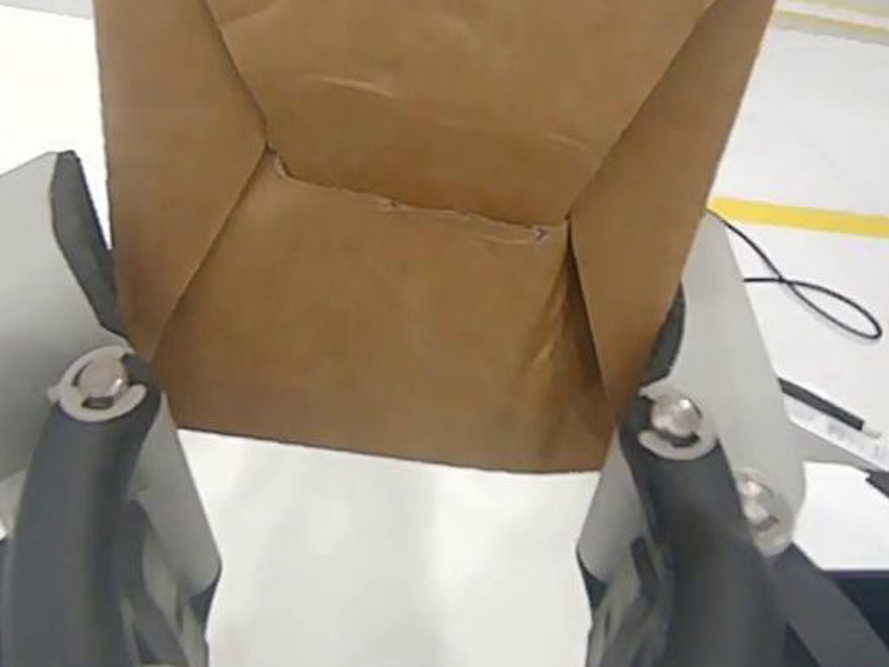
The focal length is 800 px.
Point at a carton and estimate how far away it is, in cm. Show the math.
Position in the image: (421, 29)
Edge pixels: (96, 51), (730, 131)
Size in pixels = √((730 - 96)² + (131 - 51)²) = 639 px
Physical size ≈ 7.4 cm
Depth = focal length · physical size / size in pixels = 800 · 7.4 / 639 = 9.3 cm
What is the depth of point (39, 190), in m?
0.094
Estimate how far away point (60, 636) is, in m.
0.066
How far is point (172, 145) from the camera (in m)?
0.094
